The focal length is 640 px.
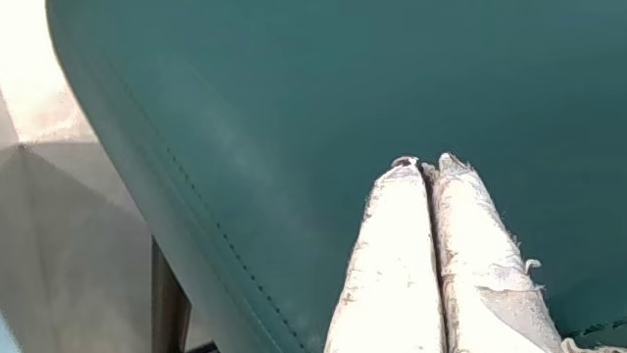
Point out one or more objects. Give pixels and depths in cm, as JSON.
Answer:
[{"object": "teal seat", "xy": [527, 53], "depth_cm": 26.5}]

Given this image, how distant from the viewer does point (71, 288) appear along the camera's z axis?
950 mm

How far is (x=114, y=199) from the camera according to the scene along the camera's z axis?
3.550 ft

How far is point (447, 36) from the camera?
26.8 cm

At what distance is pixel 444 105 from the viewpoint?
236 millimetres

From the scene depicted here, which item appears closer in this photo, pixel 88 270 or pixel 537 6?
pixel 537 6

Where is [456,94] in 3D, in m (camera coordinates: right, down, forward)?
(0.055, -0.031, 0.241)

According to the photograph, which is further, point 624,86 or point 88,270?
point 88,270

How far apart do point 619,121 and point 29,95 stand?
1.222m

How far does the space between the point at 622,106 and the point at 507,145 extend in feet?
0.195

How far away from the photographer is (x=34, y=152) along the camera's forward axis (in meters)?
1.156

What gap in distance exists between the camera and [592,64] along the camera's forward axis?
0.869 ft

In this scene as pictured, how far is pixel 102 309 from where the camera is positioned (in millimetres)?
926

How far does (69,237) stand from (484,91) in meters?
0.903

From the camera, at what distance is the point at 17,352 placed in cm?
56.2

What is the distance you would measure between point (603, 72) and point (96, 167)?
3.282ft

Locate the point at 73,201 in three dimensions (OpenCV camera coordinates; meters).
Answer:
(-0.388, 0.043, 1.077)
